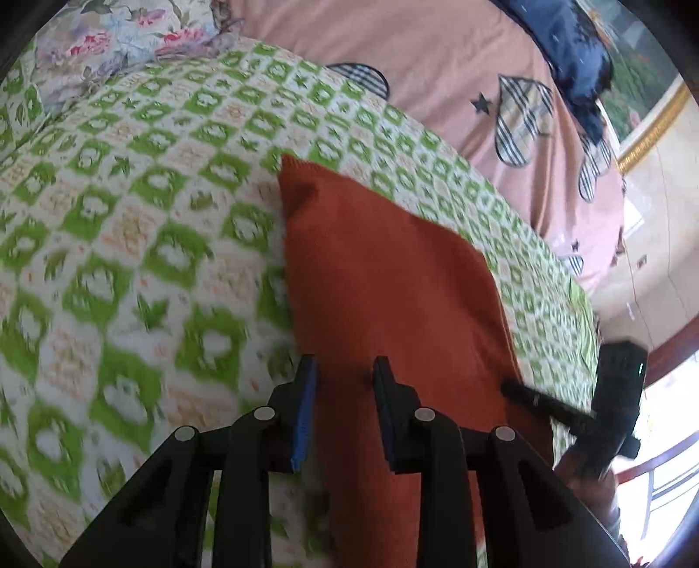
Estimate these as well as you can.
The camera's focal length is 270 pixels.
Which is the more faraway one, the point at 337,211 or the point at 479,310?
(A) the point at 479,310 (B) the point at 337,211
Answer: (A) the point at 479,310
Checking: how far is the point at 243,338 from the point at 212,104?
(A) 0.39 meters (B) 0.26 meters
Answer: (B) 0.26 meters
Camera distance of the point at 377,262?
(A) 0.19 meters (B) 0.10 meters (C) 0.65 meters (D) 0.35 meters
Answer: (A) 0.19 meters
Depth to the point at 173,389, please.
(A) 0.11 meters (B) 0.06 meters (C) 0.22 meters (D) 0.43 meters
Answer: (A) 0.11 meters
How far away does the point at 243,338 sit from the point where this was shot?
(A) 0.15 meters (B) 0.07 meters (C) 0.10 meters
Answer: (A) 0.15 meters
What's the distance from my viewpoint to the point at 212,104?
(A) 0.22 meters (B) 0.33 meters (C) 0.50 meters
Answer: (A) 0.22 meters
how far between the point at 377,262 and the point at 173,389
(A) 0.15 meters (B) 0.29 meters
Answer: (A) 0.15 meters
